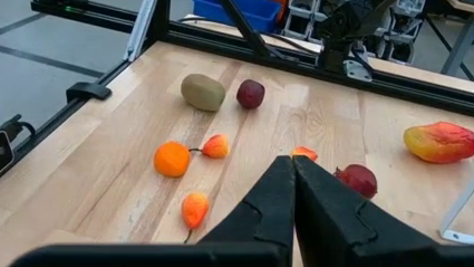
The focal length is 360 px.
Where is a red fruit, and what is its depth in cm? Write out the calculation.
Position in the image: (356, 174)
Endpoints: (344, 169), (376, 189)
Size in pixels = sqrt((376 - 344)^2 + (189 - 169)^2) = 38 px
Physical size ≈ 4.4 cm
Depth = focal length * physical size / size in pixels = 360 * 4.4 / 38 = 41.7 cm
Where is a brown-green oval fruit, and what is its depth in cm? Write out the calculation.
Position in the image: (202, 89)
Endpoints: (181, 84), (222, 100)
Size in pixels = sqrt((222 - 181)^2 + (100 - 84)^2) = 44 px
Physical size ≈ 6.9 cm
Depth = focal length * physical size / size in pixels = 360 * 6.9 / 44 = 56.5 cm
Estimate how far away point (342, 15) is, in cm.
66.8
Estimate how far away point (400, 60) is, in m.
2.326
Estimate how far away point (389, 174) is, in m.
0.514
